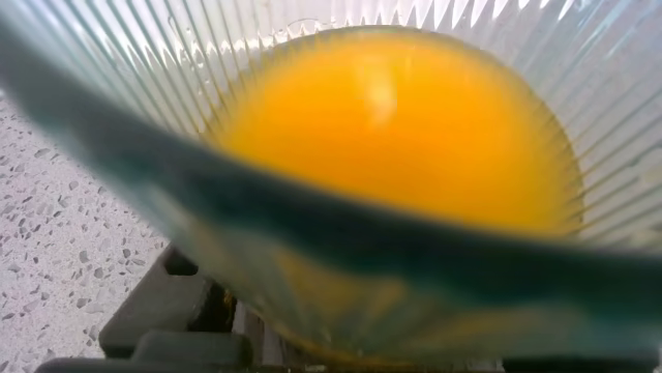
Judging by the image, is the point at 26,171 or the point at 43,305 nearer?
the point at 43,305

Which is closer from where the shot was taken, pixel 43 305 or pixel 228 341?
pixel 228 341

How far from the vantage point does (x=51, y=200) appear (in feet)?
0.423

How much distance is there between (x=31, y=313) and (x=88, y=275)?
18mm

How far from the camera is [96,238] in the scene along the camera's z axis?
12.1 cm

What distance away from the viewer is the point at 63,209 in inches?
5.00

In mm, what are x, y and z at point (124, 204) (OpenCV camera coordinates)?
(-78, 5, 127)

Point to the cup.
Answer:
[310,123]

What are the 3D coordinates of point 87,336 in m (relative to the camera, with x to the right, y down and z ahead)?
(-0.075, 0.046, 0.104)

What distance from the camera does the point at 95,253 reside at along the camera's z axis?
0.118 metres

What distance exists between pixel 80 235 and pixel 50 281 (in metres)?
0.017

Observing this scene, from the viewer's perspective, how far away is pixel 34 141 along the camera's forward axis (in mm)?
145

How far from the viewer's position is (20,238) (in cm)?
12.0

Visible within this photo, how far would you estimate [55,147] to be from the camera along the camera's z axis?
14.3cm

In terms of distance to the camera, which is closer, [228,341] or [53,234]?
[228,341]

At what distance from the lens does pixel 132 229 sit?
0.124 metres

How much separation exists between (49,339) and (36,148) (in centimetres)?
8.4
